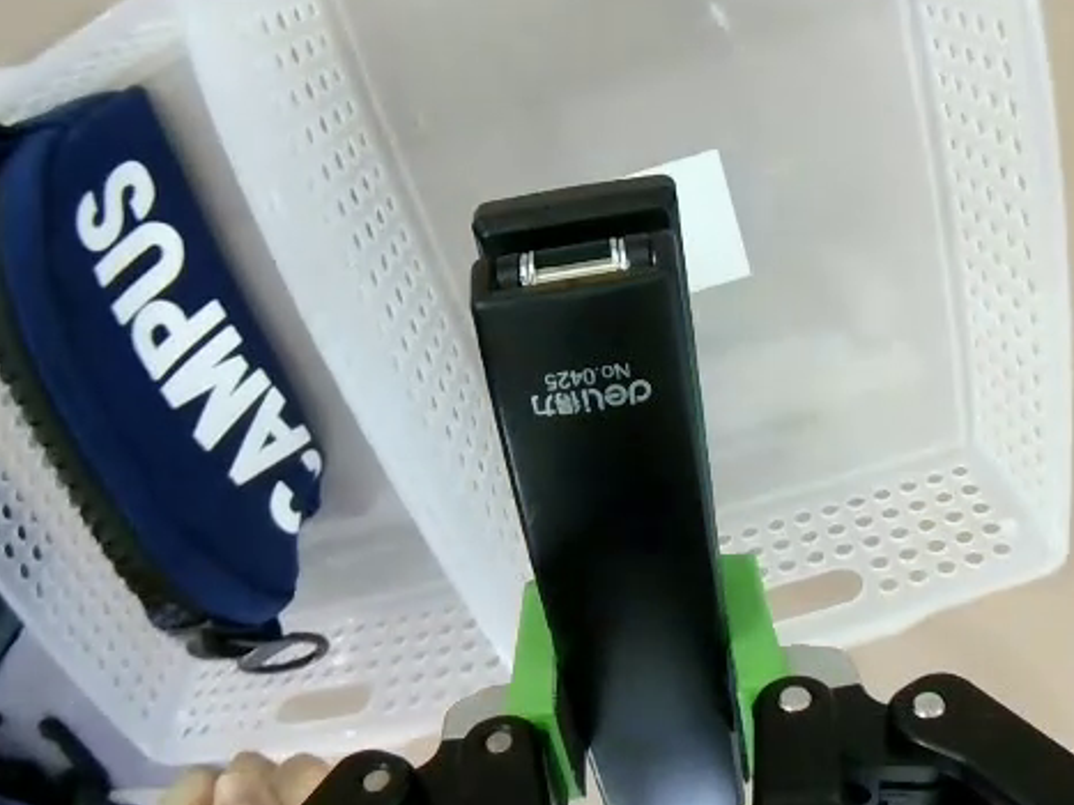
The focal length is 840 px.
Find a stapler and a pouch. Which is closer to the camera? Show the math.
Stapler: pixel (608, 486), depth ≈ 11.1 cm
Pouch: pixel (155, 359), depth ≈ 24.7 cm
Comparison: 11.1 < 24.7
Answer: stapler
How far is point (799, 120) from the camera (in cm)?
27.5
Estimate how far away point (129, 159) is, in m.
0.233
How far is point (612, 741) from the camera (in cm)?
12.9
